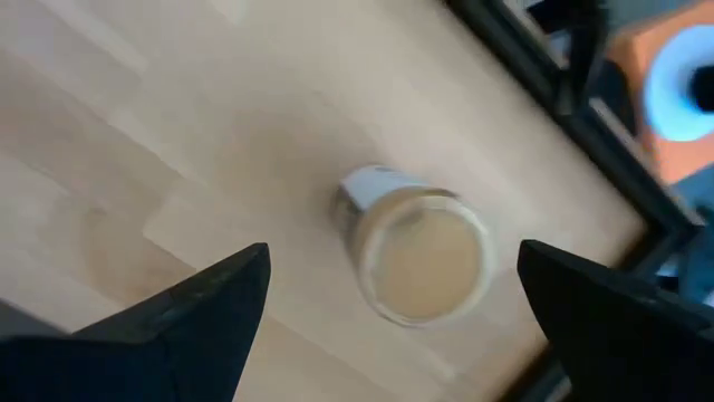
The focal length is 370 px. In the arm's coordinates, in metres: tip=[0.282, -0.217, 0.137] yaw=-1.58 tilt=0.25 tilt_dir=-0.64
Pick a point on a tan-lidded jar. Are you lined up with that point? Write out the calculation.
Tan-lidded jar: pixel (417, 240)
Where the gripper would land: (369, 235)
Error right in the picture ≈ 0.020 m
Error up in the picture ≈ -0.003 m
Picture right, in the arm's axes = (cos(yaw), sin(yaw)) = (cos(-1.58), sin(-1.58)) = (-0.009, -1.000)
Picture up, in the arm's axes = (-sin(yaw), cos(yaw)) = (1.000, -0.009)
Move = error right × picture right + error up × picture up = 0.020 × (-0.009, -1.000) + (-0.003) × (1.000, -0.009) = (-0.003, -0.020) m
Target = tip + move = (0.282, -0.217) + (-0.003, -0.020) = (0.279, -0.237) m
Length of the move = √((-0.003)² + (-0.020)²) = 0.02022 m
Lined up (within 0.02 m)? 0.02022 ≥ 0.02, so no
